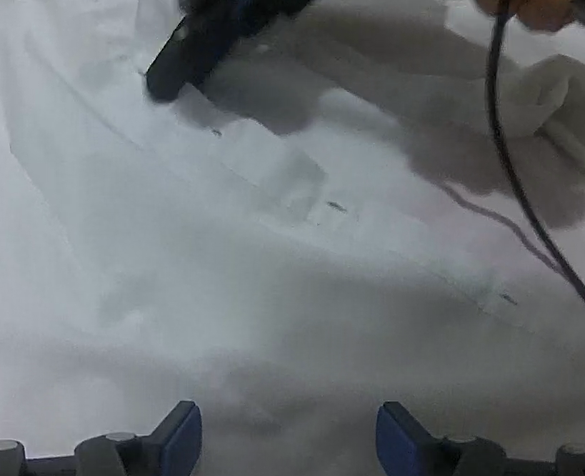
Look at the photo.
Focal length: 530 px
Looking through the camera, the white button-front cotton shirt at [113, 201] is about 19 centimetres away.
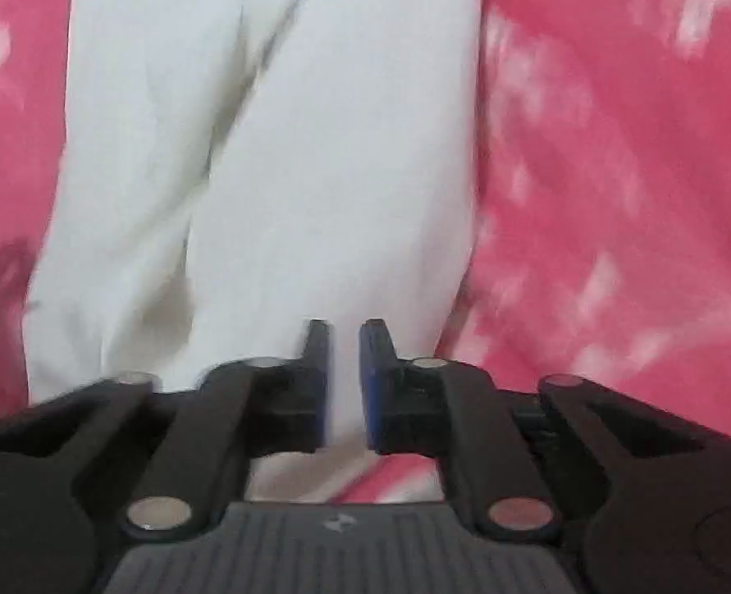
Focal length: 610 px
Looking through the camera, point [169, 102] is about 33 centimetres away.
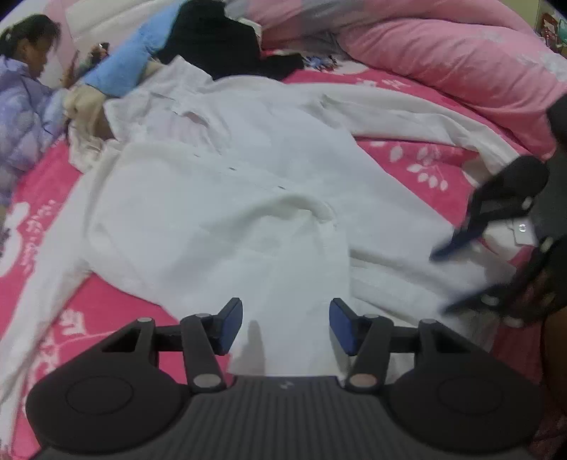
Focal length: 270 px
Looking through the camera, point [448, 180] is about 30 centimetres away.
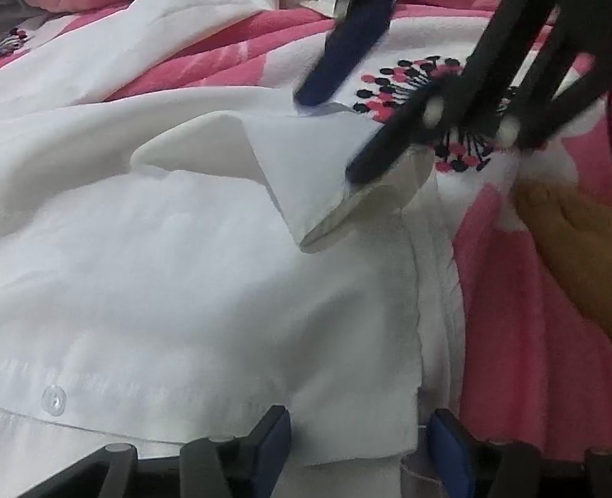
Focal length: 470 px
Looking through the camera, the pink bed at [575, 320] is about 18 centimetres away.
